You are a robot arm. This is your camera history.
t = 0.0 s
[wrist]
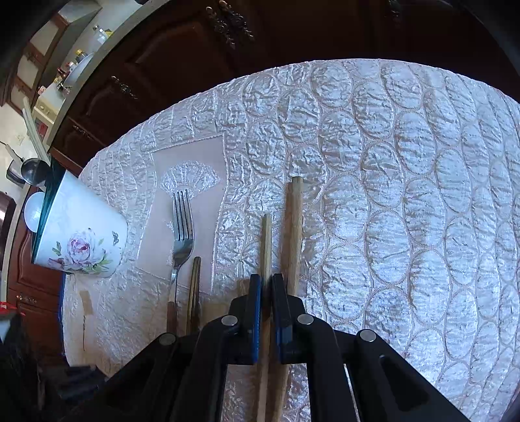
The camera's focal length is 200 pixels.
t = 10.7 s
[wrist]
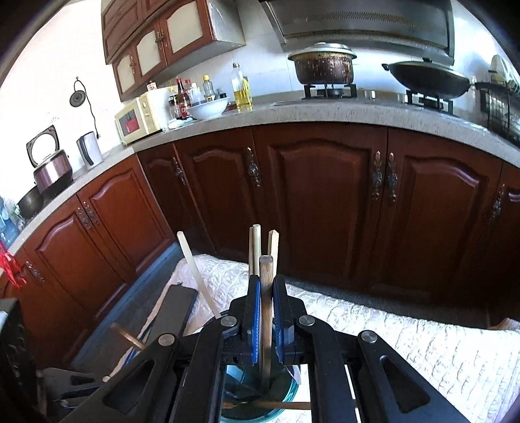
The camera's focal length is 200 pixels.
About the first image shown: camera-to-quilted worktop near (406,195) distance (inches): 4.1
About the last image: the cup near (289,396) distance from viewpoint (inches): 5.4
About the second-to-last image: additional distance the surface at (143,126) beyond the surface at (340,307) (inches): 3.3
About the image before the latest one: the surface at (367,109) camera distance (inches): 4.1
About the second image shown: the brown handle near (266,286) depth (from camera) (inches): 4.5
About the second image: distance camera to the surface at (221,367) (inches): 2.3
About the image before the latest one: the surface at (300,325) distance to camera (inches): 2.8
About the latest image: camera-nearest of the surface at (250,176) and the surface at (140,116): surface at (250,176)
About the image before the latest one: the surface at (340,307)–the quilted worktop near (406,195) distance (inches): 3.2
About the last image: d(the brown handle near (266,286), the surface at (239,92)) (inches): 39.9
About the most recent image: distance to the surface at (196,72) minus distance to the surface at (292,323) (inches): 35.9
